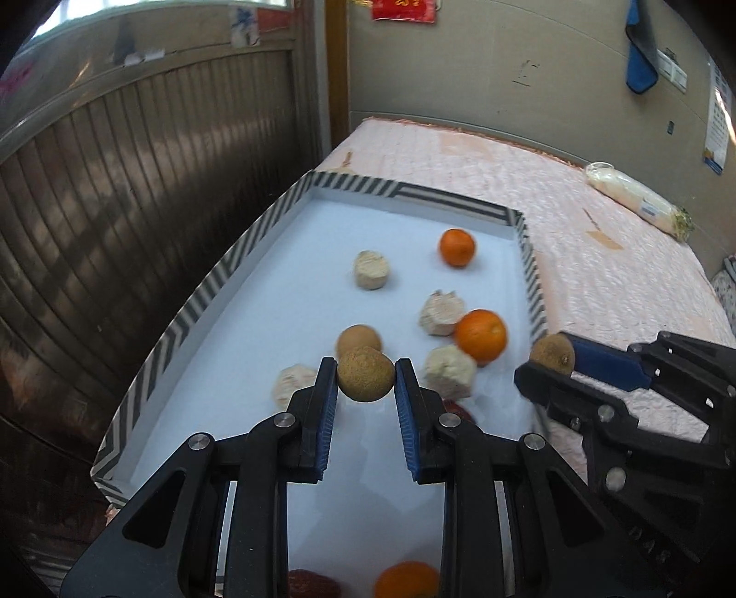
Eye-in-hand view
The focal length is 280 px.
* **real distance the brown ball at [366, 374] to the tray at [274, 304] (centimetres):** 11.9
* **the brown ball at [366, 374] real width (centimetres):** 2.3
* **camera proximity the brown ball at [366, 374] vs the tray at [274, 304]:** brown ball
